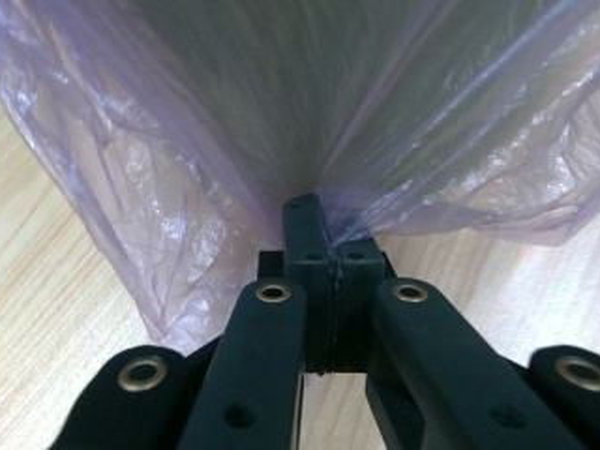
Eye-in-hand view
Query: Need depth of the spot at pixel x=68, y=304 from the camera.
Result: It's about 14.7 centimeters away.
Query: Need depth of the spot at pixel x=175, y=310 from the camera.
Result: It's about 13.1 centimeters away.
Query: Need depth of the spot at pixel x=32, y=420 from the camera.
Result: It's about 12.8 centimeters away.
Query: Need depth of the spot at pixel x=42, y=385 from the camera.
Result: It's about 13.3 centimeters away.
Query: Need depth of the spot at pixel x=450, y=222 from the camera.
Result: It's about 13.0 centimeters away.
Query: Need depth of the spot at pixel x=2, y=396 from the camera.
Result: It's about 13.3 centimeters away.
